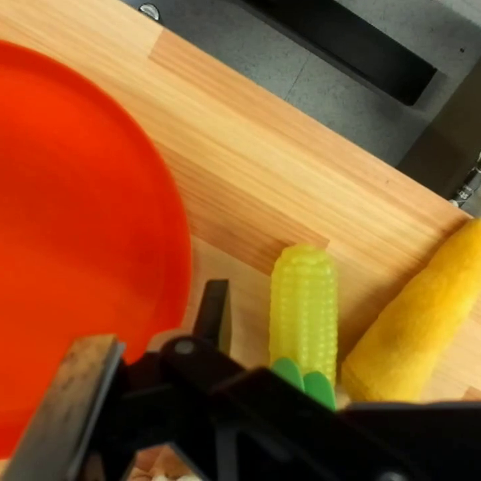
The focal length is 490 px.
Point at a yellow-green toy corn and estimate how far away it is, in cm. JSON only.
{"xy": [302, 306], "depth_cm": 22.4}
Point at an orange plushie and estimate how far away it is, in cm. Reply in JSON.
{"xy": [423, 321], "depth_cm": 23.4}
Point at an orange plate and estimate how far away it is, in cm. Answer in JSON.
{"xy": [9, 201], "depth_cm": 22.8}
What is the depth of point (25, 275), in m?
0.23
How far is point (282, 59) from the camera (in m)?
0.82
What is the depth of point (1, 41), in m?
0.21
